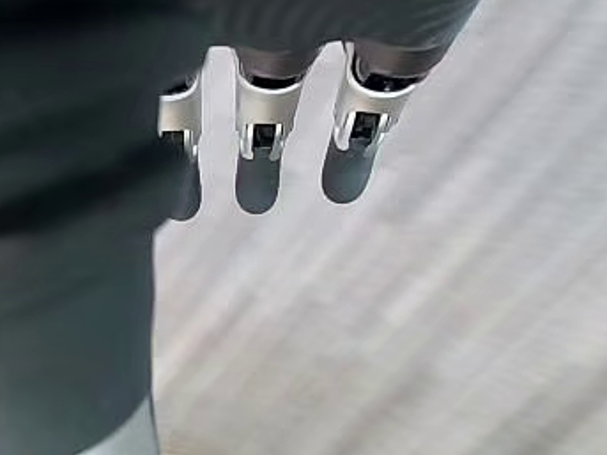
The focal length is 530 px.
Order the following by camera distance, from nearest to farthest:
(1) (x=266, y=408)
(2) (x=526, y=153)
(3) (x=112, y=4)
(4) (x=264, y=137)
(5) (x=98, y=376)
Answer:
(3) (x=112, y=4) → (5) (x=98, y=376) → (4) (x=264, y=137) → (2) (x=526, y=153) → (1) (x=266, y=408)

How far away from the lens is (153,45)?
0.049 metres

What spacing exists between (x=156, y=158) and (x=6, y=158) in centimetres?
1.7

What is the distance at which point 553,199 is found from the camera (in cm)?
65.7

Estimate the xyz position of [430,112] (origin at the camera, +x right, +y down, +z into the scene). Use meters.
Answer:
(0.172, -0.159, 0.797)

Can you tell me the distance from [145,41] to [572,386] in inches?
25.62

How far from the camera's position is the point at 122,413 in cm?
7.2

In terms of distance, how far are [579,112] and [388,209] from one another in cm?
25.4

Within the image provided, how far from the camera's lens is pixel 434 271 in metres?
0.729

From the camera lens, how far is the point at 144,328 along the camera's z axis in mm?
73

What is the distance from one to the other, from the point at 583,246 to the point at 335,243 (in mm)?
337

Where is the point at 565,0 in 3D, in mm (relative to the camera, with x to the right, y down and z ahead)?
(301, -265, 705)

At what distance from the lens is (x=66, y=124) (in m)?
0.046

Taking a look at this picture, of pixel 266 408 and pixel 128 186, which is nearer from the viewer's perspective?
pixel 128 186

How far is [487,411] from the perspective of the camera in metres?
0.646

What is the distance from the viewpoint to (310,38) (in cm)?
8.5

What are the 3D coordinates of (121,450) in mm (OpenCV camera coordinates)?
(-26, 32, 73)

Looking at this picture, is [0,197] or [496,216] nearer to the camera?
[0,197]

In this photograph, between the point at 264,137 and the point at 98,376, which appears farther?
the point at 264,137

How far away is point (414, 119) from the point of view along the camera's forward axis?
820mm

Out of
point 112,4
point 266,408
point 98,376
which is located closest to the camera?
point 112,4

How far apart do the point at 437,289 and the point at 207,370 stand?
48.6 centimetres

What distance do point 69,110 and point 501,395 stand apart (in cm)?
67.2
